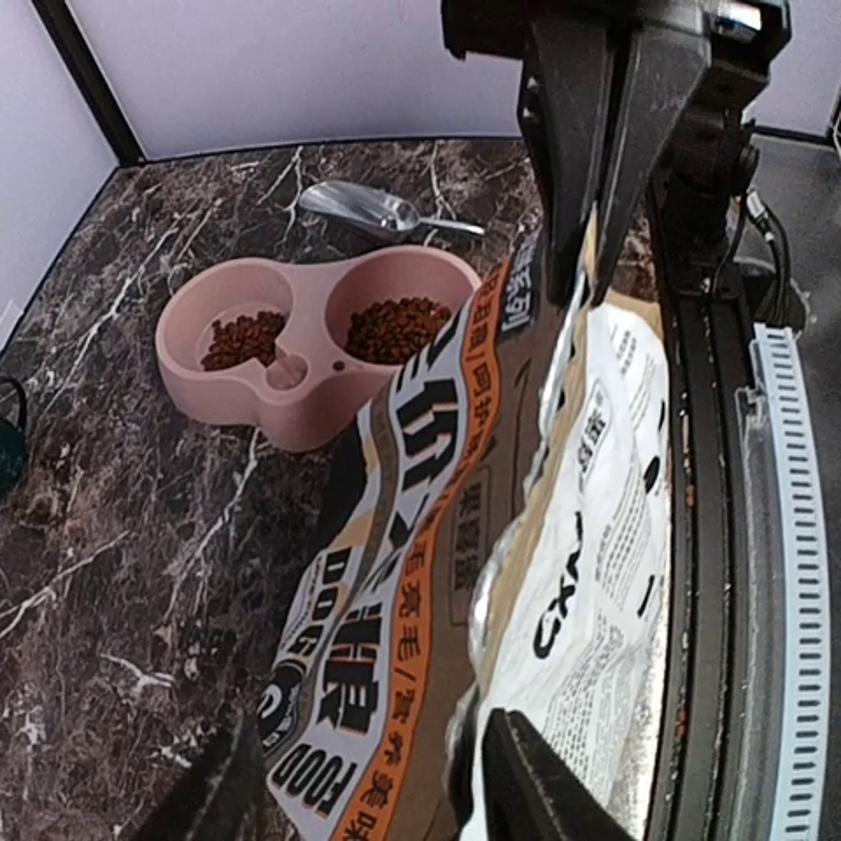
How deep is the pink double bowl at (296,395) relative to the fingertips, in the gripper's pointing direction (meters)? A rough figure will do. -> 0.35m
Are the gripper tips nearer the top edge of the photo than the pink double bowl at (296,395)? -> no
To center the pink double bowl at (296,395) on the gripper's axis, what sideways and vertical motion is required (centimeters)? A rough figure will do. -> 5cm to the left; 8cm down
